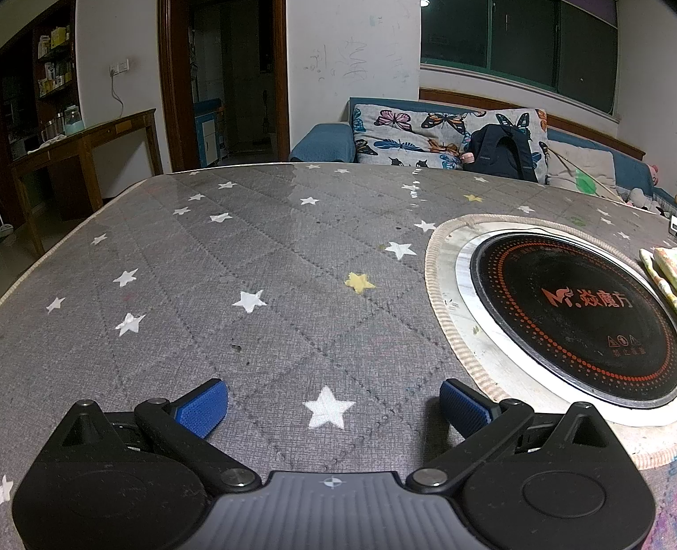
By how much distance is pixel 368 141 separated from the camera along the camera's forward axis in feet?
4.785

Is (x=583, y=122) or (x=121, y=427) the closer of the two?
(x=121, y=427)

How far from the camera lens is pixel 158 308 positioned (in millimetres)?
194

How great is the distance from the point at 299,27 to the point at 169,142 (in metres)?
1.039

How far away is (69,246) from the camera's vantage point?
0.955ft

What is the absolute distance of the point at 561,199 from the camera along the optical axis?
39.5cm

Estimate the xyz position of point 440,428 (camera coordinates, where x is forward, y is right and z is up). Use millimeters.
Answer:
(124, 44, -64)

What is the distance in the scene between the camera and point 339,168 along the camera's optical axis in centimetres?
45.1

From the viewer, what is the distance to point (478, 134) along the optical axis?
122.3 cm

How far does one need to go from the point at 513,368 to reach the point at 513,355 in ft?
0.035

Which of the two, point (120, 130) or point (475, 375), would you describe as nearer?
point (475, 375)

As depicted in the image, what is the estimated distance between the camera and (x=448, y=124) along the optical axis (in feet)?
4.629

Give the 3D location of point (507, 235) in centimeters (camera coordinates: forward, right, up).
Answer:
(28.4, 16.0, 3.9)

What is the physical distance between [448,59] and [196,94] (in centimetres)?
250.2

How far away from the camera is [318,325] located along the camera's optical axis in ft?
0.591

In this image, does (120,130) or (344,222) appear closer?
(344,222)

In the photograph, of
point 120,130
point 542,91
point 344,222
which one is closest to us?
point 344,222

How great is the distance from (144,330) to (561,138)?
6.479ft

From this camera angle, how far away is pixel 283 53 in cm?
146.4

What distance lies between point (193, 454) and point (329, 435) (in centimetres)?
7.2

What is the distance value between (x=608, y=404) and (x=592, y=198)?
1.517 ft

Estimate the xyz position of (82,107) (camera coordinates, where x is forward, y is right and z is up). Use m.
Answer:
(1.539, -1.744, 1.211)

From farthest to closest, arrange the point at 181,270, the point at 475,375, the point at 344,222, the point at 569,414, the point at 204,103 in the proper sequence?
the point at 204,103 > the point at 344,222 > the point at 181,270 > the point at 475,375 > the point at 569,414
